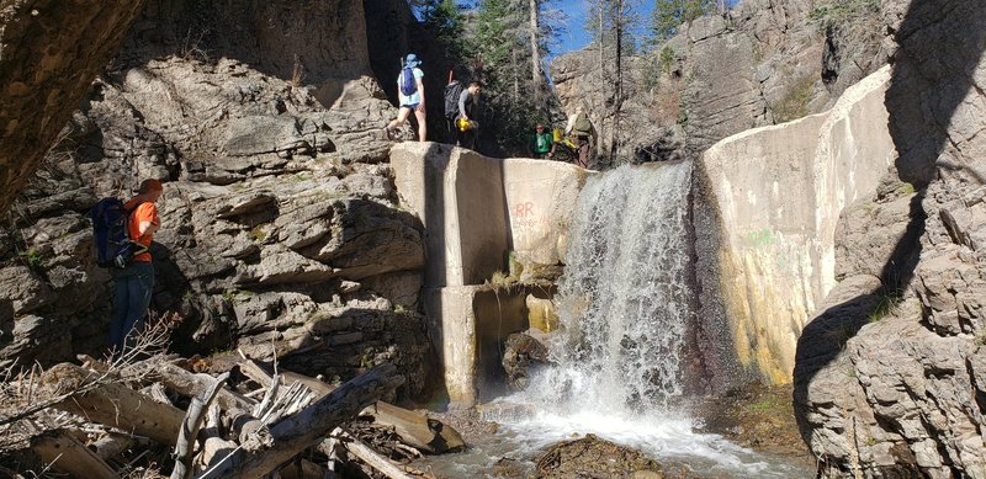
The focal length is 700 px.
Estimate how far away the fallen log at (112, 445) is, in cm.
419.9
